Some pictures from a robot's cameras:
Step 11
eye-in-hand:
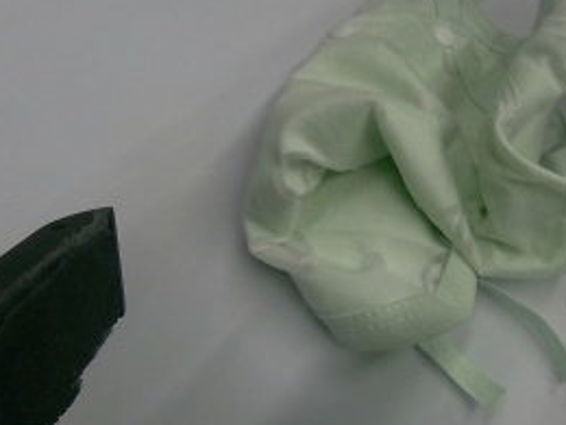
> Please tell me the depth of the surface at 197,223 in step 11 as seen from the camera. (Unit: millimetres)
159 millimeters.
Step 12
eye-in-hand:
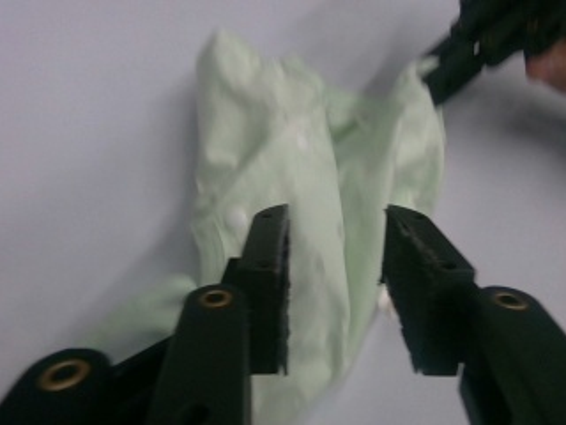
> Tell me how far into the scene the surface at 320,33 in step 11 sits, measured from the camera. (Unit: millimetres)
228 millimeters.
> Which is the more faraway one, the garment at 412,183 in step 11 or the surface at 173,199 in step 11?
The surface at 173,199 in step 11.
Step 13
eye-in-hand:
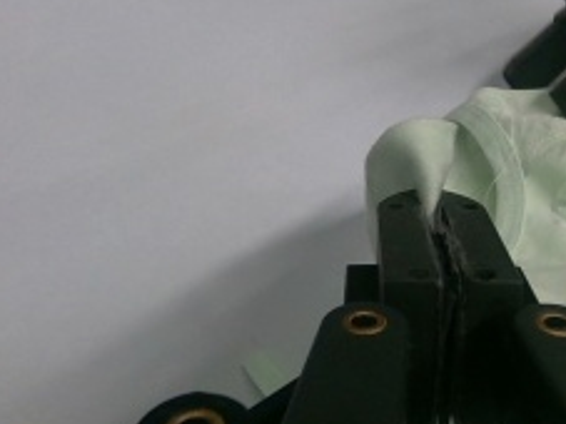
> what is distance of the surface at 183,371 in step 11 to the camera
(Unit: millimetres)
132 millimeters.
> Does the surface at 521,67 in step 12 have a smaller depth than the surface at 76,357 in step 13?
Nope.
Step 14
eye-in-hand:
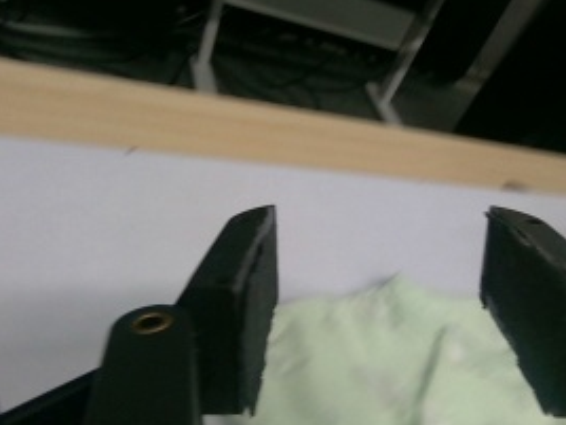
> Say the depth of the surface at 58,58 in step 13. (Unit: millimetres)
252 millimeters.
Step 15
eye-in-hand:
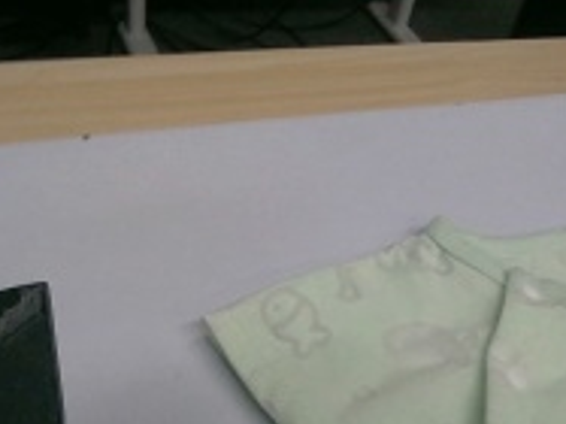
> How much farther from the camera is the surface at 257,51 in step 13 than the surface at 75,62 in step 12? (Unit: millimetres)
55 millimeters.
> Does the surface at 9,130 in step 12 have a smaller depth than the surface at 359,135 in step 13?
Yep.
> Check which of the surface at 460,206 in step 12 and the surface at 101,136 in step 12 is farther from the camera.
The surface at 460,206 in step 12.
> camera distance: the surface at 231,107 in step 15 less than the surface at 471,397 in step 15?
Nope.
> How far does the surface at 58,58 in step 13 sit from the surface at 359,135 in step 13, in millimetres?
135 millimeters.
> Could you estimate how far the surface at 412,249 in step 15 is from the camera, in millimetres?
273 millimeters.
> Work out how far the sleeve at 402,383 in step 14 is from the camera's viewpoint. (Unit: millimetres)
210 millimeters.
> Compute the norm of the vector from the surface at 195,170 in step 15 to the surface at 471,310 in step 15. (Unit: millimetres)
130 millimeters.
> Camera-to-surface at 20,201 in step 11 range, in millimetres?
156 millimeters.
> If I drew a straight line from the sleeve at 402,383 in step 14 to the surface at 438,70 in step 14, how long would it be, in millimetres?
2370 millimeters.
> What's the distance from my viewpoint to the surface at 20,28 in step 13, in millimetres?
262 millimeters.
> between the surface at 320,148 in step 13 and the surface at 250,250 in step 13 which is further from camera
The surface at 320,148 in step 13.
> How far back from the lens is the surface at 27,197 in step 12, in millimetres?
180 millimeters.
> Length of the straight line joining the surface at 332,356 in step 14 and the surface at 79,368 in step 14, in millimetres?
102 millimeters.
